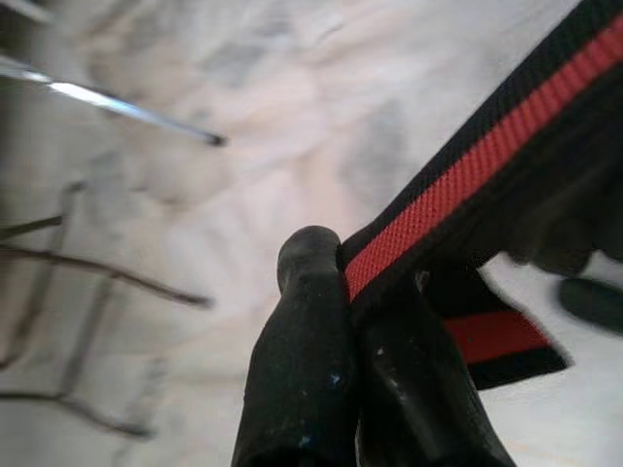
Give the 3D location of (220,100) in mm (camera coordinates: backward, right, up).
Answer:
(-930, -223, 319)

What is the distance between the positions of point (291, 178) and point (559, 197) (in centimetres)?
76.9

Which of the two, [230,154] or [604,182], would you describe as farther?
[230,154]

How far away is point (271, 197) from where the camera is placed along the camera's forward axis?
0.856 m

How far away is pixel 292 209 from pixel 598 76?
30.51 inches

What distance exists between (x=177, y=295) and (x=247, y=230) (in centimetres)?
21.6

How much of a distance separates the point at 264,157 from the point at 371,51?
0.313 meters

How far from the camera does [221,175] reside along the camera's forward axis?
0.915 metres

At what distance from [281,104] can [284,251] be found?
813 millimetres

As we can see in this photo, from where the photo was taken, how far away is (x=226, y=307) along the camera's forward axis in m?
0.889

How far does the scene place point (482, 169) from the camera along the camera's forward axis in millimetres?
82

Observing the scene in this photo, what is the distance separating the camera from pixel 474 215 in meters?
0.083

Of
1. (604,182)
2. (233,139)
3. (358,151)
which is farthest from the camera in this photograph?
(233,139)

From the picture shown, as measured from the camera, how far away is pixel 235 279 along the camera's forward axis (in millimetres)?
882

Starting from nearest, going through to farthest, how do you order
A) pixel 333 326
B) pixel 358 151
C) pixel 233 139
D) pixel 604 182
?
1. pixel 333 326
2. pixel 604 182
3. pixel 358 151
4. pixel 233 139

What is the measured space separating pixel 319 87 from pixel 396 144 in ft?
0.694

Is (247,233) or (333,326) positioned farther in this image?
(247,233)

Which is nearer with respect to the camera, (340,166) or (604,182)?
(604,182)

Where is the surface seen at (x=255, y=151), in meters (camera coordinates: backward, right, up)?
(-0.879, -0.131, 0.187)

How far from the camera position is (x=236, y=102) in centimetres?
90.9

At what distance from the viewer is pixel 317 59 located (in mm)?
831

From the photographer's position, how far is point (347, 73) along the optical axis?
0.807 metres

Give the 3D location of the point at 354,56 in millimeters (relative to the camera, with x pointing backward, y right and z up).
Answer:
(-804, 84, 366)
